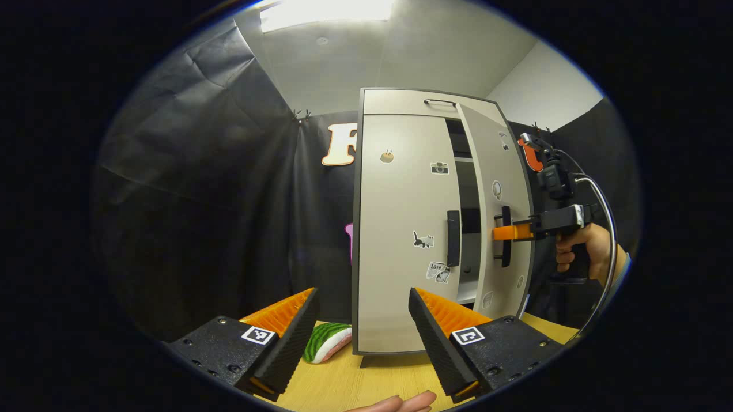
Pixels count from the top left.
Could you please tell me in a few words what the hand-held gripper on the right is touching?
The right door's black handle

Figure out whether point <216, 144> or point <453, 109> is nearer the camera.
point <216, 144>

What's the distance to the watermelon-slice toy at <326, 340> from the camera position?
46.2cm

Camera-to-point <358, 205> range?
42.9cm

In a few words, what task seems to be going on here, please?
Opening or closing a cabinet door

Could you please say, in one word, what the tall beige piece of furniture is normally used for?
Storage

